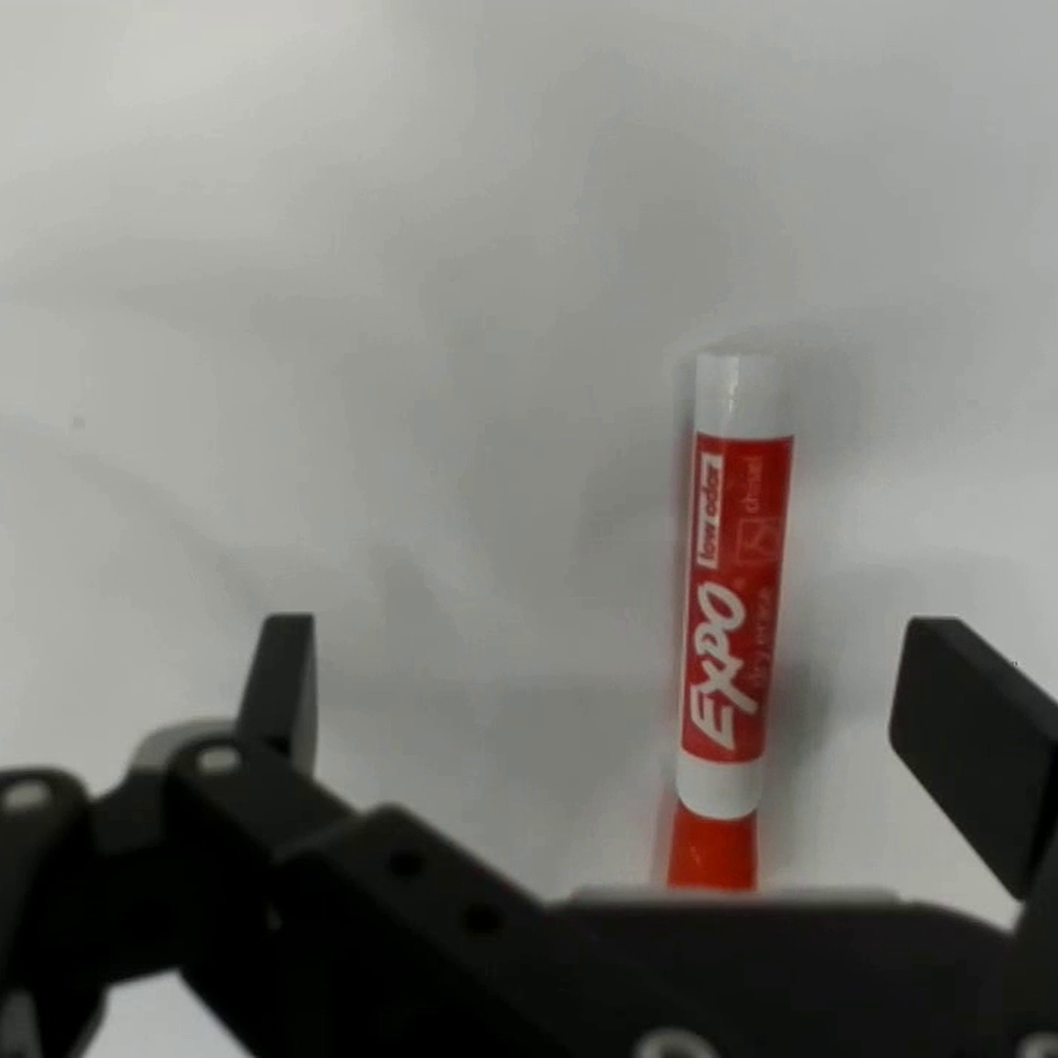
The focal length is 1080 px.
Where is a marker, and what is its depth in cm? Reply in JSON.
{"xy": [739, 438], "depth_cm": 19.7}
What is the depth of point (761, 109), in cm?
19.7
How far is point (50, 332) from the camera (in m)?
0.21
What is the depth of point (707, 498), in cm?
20.4
